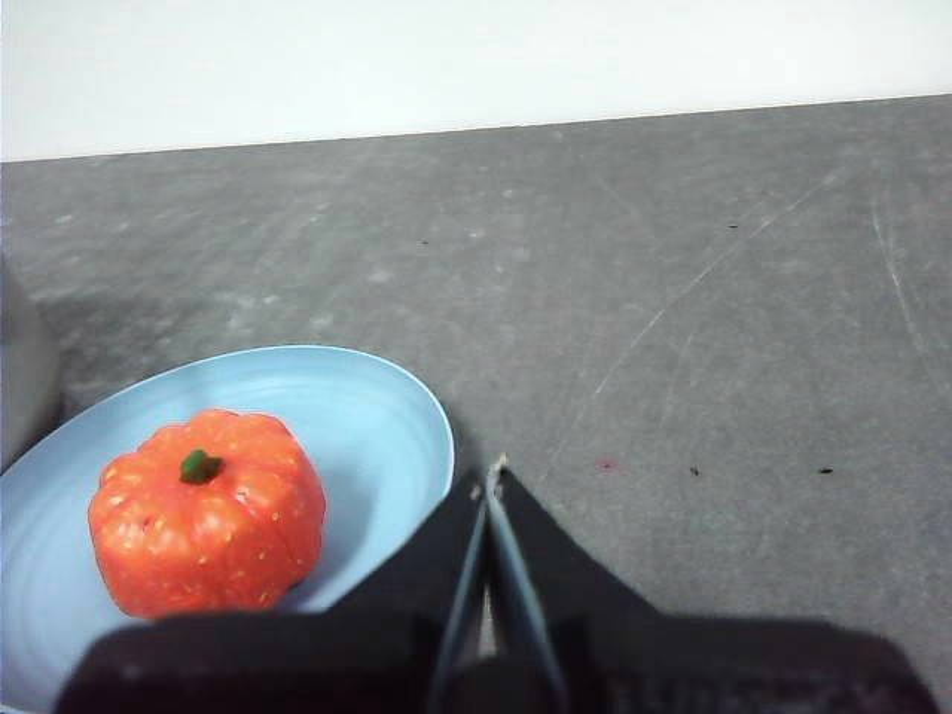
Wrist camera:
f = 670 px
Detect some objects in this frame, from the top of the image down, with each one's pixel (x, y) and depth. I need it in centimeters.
1. light blue plate: [381, 446], 31.7 cm
2. orange toy pumpkin: [220, 509], 22.4 cm

